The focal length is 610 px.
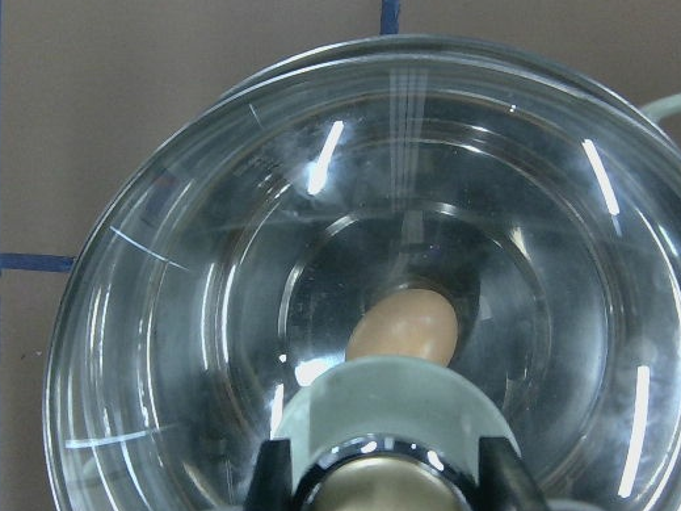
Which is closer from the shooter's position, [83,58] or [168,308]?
[168,308]

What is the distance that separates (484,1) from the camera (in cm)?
32.4

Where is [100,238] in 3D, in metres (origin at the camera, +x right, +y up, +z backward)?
(-0.086, 0.006, -0.217)

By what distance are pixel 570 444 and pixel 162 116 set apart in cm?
28.2

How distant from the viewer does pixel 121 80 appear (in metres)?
0.36

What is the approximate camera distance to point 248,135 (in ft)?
0.75

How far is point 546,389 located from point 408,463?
176mm

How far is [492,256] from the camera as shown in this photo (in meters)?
0.30

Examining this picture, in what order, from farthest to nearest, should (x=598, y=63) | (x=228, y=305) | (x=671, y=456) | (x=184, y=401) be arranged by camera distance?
(x=598, y=63), (x=228, y=305), (x=184, y=401), (x=671, y=456)

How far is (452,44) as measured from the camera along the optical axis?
20.7 centimetres

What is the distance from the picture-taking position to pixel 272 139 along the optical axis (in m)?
0.24

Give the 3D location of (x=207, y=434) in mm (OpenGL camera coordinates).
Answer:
(-58, -78, -265)

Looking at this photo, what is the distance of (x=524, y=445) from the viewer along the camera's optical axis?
0.30 meters

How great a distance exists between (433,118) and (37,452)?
32.1 centimetres

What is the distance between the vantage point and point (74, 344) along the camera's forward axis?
220 millimetres

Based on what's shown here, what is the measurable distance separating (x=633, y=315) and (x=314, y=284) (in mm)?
146

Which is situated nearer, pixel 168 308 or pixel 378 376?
pixel 378 376

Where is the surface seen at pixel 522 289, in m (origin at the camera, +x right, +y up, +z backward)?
(0.090, -0.017, -0.298)

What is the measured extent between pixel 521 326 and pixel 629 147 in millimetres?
121

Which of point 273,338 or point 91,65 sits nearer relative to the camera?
point 273,338

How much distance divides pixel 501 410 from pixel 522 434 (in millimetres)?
15

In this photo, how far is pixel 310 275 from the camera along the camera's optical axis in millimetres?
304

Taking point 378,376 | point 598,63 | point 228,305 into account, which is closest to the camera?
point 378,376
